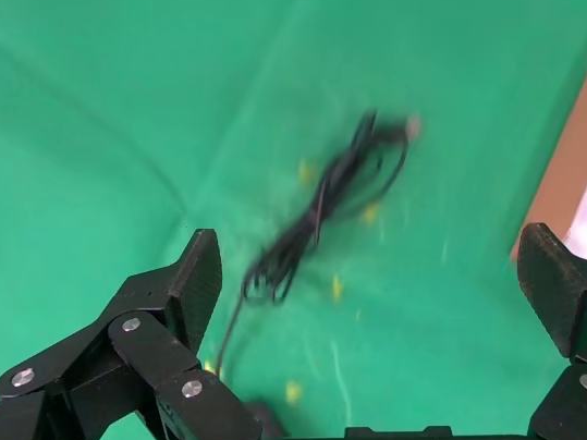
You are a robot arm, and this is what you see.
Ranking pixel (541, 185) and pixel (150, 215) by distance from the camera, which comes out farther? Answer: Pixel (541, 185).
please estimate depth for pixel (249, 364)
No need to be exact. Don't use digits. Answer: Thirty-four centimetres.
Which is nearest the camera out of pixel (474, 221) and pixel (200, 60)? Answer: Pixel (200, 60).
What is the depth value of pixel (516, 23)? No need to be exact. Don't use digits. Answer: Thirty-eight centimetres.
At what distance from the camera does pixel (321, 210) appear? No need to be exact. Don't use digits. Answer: Thirty-five centimetres.
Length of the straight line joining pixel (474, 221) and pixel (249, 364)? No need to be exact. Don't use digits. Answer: Twenty-one centimetres.
